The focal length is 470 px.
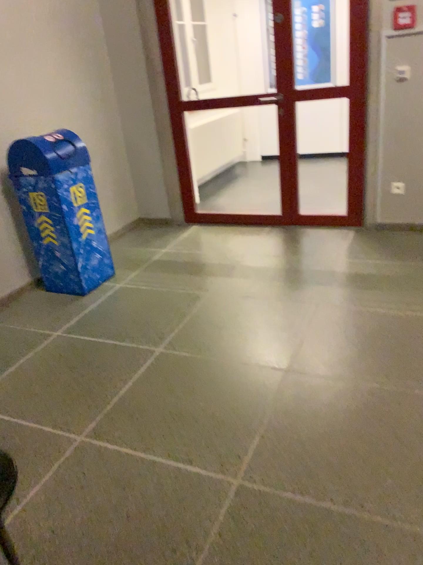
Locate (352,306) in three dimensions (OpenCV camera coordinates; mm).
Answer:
(841, 180, 2771)

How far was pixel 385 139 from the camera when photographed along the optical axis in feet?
11.4

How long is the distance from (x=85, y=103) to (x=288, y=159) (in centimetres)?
174

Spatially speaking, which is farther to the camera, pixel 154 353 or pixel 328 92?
pixel 328 92

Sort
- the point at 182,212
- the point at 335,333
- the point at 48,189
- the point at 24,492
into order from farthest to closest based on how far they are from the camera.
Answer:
the point at 182,212
the point at 48,189
the point at 335,333
the point at 24,492

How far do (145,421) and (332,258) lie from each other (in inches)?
77.9

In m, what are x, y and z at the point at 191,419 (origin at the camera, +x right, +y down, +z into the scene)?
(-0.08, 0.62, 2.03)

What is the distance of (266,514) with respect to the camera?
61.6 inches

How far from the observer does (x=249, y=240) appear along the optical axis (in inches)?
159

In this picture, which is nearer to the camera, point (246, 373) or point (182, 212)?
point (246, 373)

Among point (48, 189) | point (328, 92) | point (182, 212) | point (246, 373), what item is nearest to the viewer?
point (246, 373)

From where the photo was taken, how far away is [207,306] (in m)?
2.95

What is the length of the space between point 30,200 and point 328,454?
96.1 inches

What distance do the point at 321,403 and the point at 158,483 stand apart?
76 centimetres

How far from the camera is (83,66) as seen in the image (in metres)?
3.85

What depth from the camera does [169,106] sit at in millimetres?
4066

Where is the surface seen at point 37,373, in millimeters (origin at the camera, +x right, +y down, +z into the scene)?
(-915, 510, 2475)

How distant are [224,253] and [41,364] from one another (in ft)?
5.73

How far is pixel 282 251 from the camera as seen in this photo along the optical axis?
3.71 m

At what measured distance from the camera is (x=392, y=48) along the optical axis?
3.22m

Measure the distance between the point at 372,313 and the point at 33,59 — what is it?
2.91 m

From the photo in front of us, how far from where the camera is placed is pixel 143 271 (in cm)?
359

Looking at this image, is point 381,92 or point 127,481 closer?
point 127,481
